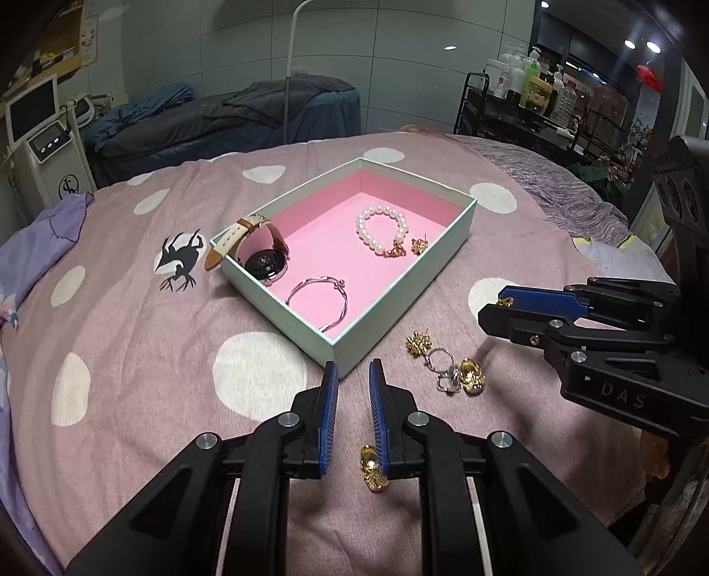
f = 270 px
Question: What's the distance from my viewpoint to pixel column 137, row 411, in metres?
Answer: about 0.14 m

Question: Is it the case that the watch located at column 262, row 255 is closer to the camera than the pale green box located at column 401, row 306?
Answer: no

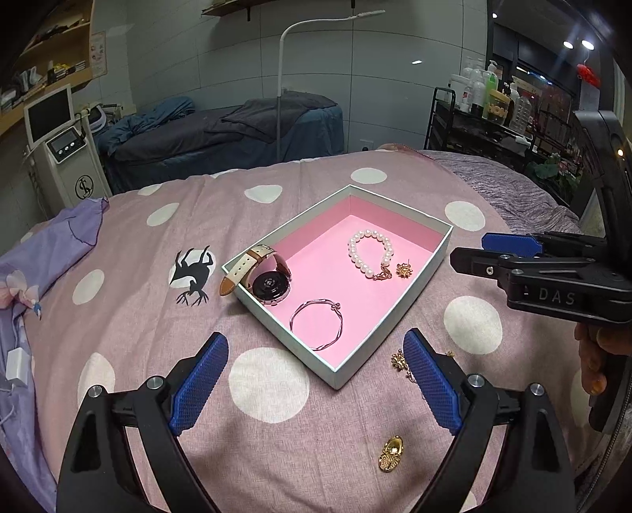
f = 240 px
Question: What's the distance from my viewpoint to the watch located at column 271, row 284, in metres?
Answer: about 0.25 m

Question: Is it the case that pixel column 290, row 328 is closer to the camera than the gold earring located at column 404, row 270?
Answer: yes

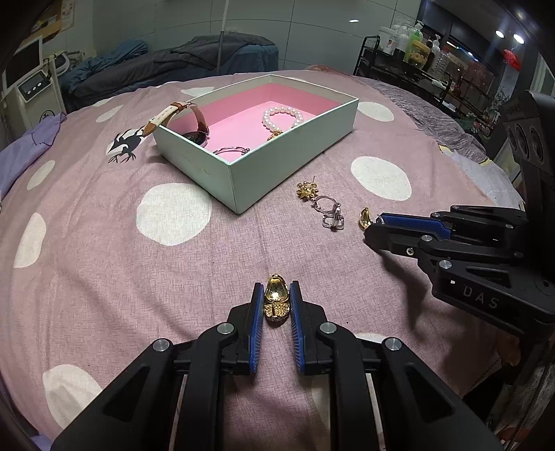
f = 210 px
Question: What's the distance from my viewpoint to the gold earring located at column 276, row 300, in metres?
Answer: about 0.12 m

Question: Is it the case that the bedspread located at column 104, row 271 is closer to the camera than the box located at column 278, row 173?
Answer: yes

